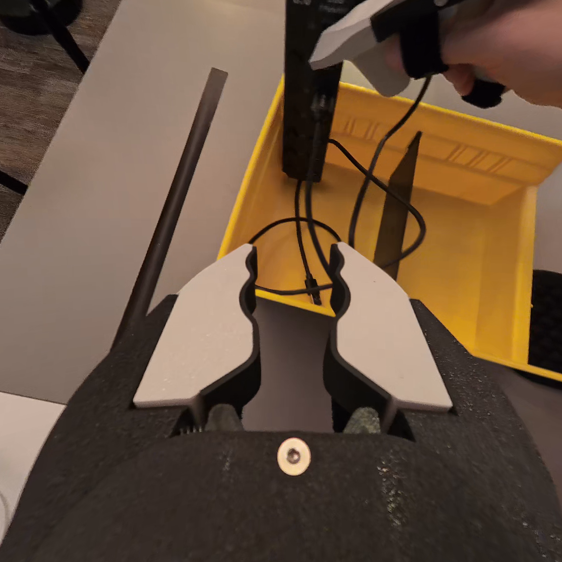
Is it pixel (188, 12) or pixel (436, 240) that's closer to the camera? pixel (436, 240)
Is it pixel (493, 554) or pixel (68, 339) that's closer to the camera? pixel (493, 554)
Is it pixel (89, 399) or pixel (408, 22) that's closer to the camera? pixel (89, 399)
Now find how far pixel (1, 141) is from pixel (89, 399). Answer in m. approx. 1.611 m
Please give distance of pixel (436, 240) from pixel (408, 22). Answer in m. approx. 0.235 m
